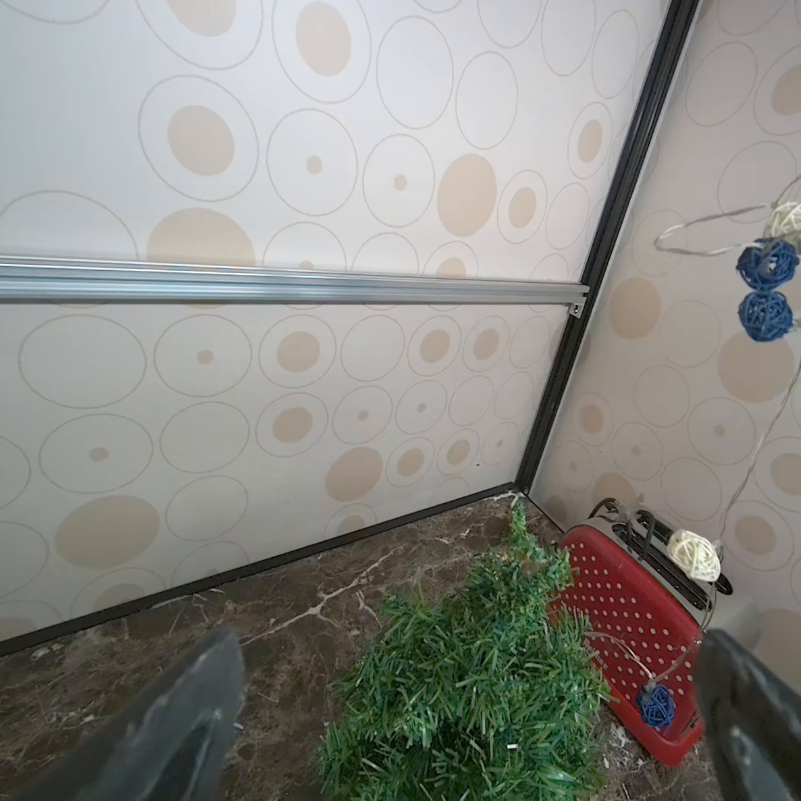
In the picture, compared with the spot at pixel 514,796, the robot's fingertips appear higher.
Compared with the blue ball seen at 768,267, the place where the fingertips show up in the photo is lower.
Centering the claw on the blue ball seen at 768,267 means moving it 0.17 m to the right and 0.03 m up.
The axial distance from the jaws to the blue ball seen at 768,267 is 0.20 m.
